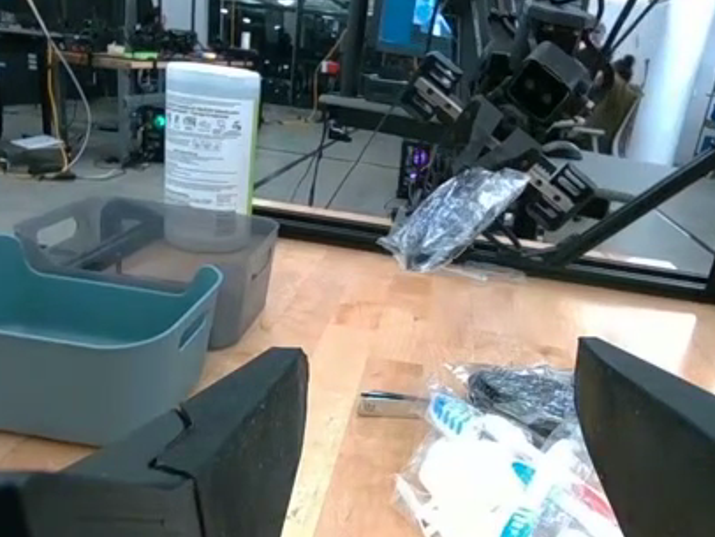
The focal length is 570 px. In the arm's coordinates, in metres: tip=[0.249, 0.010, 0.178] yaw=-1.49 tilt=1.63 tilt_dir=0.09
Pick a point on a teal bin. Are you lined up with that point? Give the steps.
Teal bin: at (16, 349)
Spot straight below the gripper: below the image
Error right in the image ≈ -0.201 m
Error up in the image ≈ 0.179 m
Image right, in the arm's axes = (cos(yaw), sin(yaw)) = (cos(-1.49), sin(-1.49)) = (0.081, -0.997)
Image up, in the arm's axes = (-sin(yaw), cos(yaw)) = (0.997, 0.081)
Move = error right · image right + error up · image up = -0.201 · (0.081, -0.997) + 0.179 · (0.997, 0.081) = (0.162, 0.215) m
Goal = tip + move = (0.249, 0.010) + (0.162, 0.215) = (0.411, 0.225) m
Length of the move = √(0.162² + 0.215²) = 0.269 m
Lined up (within 0.02 m)? 0.269 ≥ 0.02, so no
